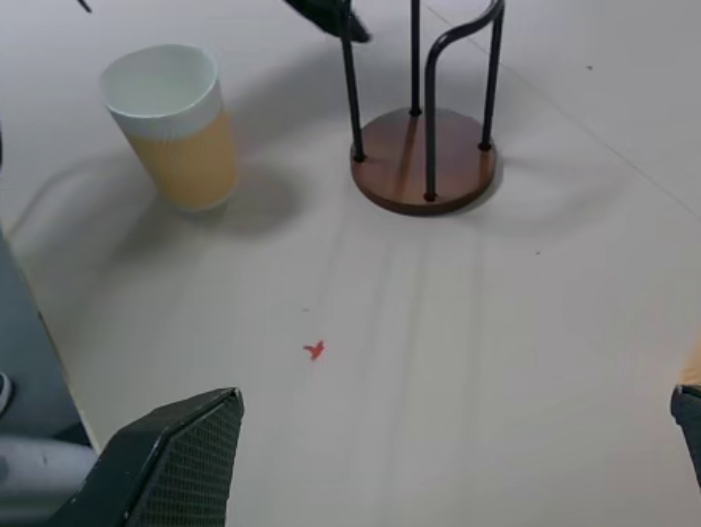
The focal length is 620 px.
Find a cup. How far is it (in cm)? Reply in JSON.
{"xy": [161, 92], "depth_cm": 39.9}
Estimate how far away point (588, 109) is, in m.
0.476
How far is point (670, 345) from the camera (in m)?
0.358
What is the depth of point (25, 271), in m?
0.406
